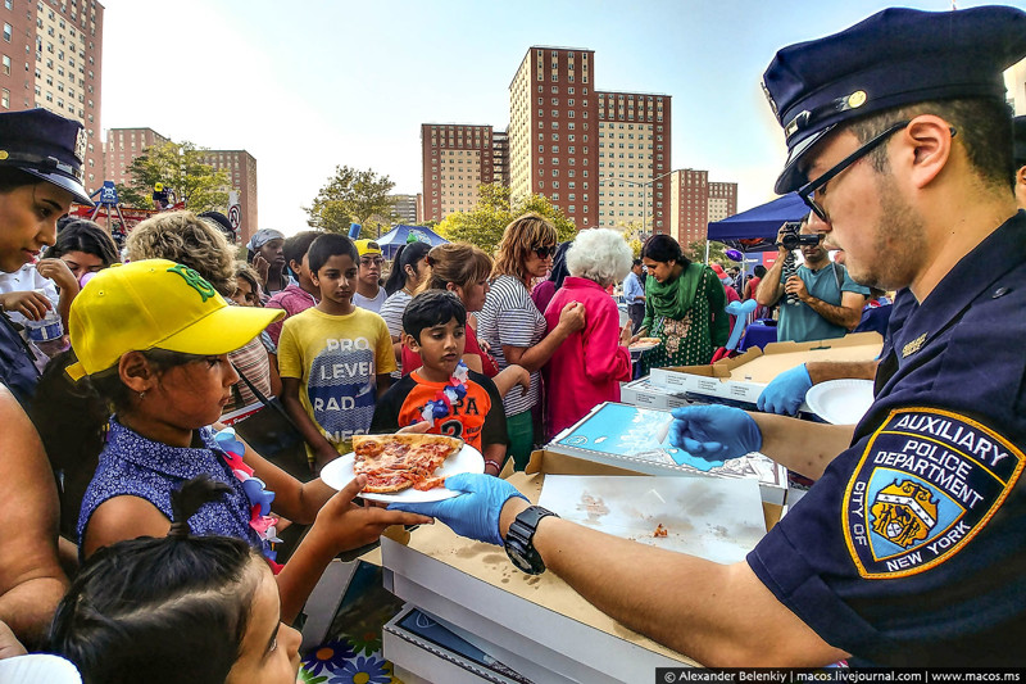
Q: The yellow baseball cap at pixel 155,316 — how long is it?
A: About 24 centimetres
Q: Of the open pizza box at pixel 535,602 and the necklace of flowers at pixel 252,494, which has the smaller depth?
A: The open pizza box
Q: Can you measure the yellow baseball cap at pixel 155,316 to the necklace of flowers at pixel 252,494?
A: About 24 centimetres
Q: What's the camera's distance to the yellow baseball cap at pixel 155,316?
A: About 69 centimetres
